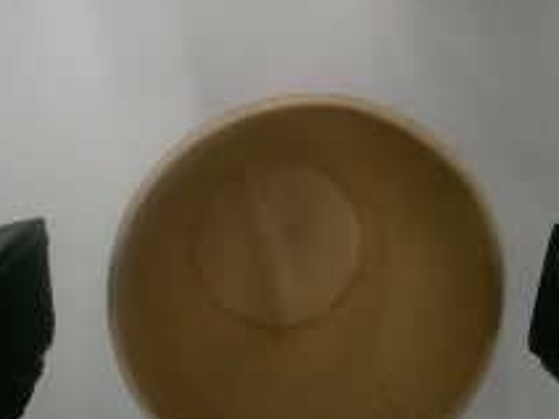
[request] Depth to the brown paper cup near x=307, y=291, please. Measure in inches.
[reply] 7.3
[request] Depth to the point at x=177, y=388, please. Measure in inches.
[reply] 4.7
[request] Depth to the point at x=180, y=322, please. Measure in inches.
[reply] 5.7
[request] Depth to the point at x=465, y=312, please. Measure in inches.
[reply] 4.8
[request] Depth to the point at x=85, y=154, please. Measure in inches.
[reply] 7.1
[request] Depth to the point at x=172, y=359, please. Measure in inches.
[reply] 5.0
